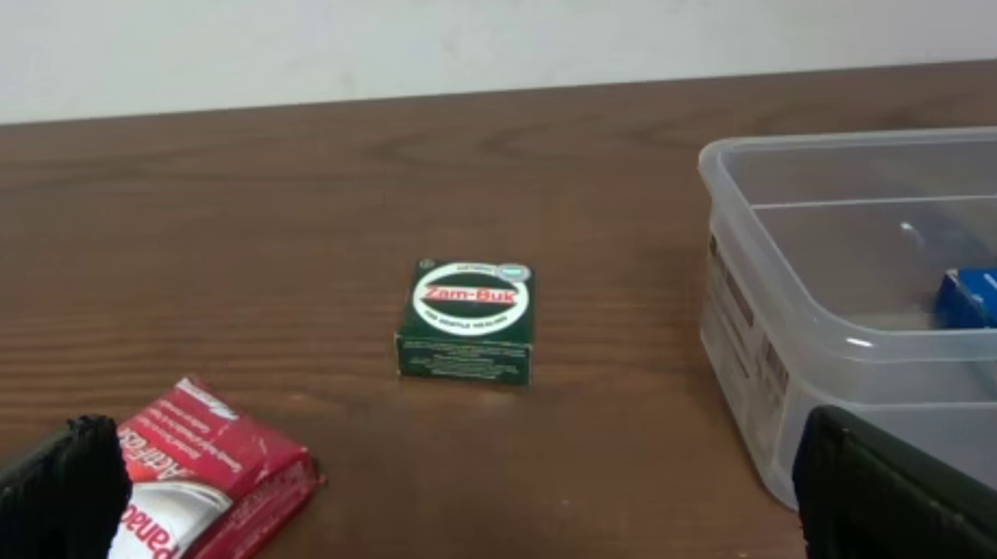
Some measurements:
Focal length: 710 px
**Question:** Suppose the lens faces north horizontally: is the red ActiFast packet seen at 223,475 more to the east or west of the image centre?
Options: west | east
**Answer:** west

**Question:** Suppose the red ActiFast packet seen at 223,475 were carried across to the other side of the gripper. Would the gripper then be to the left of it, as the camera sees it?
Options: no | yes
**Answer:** yes

